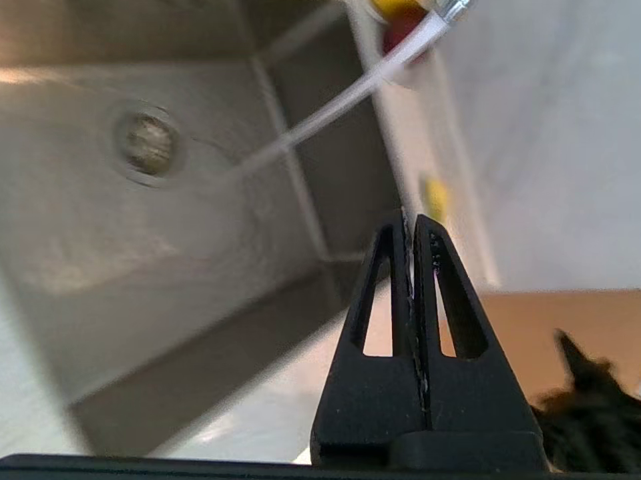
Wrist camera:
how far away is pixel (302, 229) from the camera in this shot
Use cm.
80.2 cm
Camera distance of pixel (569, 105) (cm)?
58.7 cm
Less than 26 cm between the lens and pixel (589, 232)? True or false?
False
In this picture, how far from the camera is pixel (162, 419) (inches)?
16.9 in
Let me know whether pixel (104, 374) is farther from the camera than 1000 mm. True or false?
False
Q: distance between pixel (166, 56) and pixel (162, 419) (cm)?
48.8 cm
